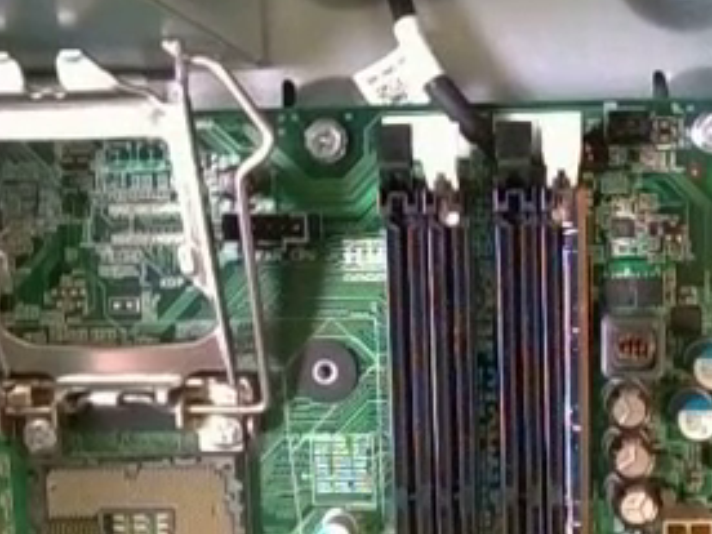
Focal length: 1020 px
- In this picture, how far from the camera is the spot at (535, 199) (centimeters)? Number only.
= 18
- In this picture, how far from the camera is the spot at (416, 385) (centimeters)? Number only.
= 19
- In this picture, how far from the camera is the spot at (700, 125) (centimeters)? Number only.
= 18
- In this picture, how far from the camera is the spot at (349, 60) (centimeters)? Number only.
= 20
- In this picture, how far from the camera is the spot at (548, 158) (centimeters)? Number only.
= 17
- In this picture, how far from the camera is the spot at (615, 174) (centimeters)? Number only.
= 19
